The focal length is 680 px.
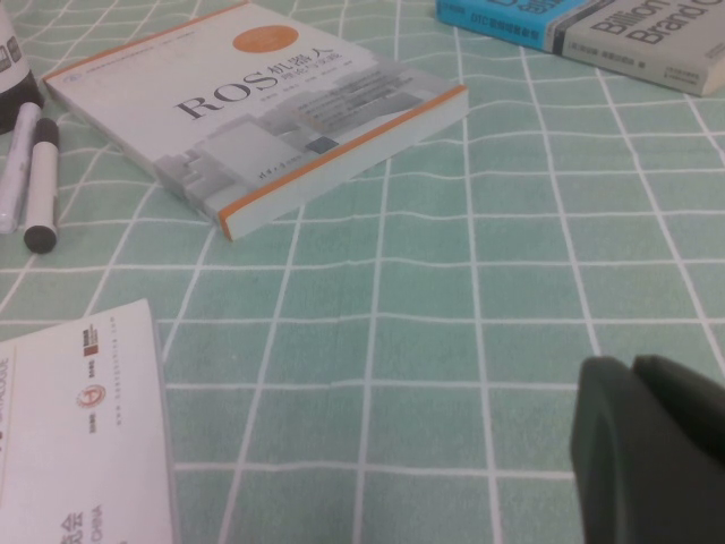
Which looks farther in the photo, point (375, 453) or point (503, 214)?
point (503, 214)

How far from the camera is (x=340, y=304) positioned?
318 mm

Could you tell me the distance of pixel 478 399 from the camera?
0.268 metres

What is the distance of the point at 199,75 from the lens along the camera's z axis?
1.572 feet

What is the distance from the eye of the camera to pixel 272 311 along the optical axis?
1.047 ft

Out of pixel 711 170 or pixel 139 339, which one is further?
pixel 711 170

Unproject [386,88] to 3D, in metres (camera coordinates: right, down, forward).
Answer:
(0.021, -0.122, 0.440)

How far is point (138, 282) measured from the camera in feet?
1.124

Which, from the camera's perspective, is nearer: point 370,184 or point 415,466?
point 415,466

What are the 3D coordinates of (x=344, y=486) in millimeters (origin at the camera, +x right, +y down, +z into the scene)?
(-3, 74, 243)

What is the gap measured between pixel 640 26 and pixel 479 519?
38.7 cm

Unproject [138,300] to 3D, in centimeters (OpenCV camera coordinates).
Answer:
(-10.2, 1.0, 32.8)

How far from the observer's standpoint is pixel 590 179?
375mm

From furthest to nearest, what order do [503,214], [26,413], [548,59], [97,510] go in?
[548,59] > [503,214] > [26,413] > [97,510]

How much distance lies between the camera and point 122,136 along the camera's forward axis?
0.425 meters

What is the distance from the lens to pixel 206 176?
1.246 feet

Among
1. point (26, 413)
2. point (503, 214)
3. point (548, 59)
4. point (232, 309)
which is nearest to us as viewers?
point (26, 413)

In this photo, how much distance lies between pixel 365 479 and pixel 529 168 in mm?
218

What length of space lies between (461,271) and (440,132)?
0.131m

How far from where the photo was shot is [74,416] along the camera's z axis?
0.902 ft

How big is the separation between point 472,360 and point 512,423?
3.5 centimetres

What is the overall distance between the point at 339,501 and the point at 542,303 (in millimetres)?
130

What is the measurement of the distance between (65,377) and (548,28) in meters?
0.393
